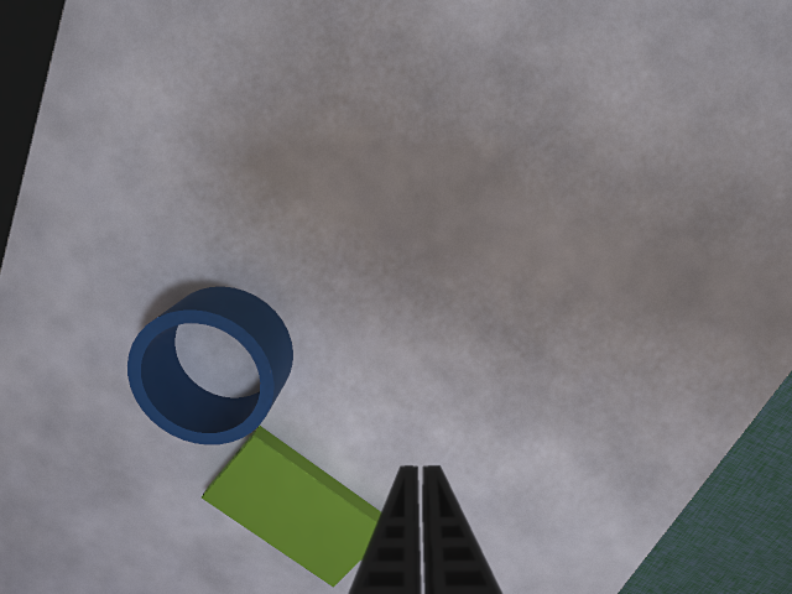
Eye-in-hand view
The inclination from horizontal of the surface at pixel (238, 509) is 0°.
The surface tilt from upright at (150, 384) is 1°.
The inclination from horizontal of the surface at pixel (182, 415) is 90°.
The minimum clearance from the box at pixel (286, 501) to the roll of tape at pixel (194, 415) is 0.6 inches.
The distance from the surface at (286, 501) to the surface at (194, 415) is 3.8 inches.
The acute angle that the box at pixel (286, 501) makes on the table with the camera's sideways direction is 39°.
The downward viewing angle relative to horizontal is 71°.
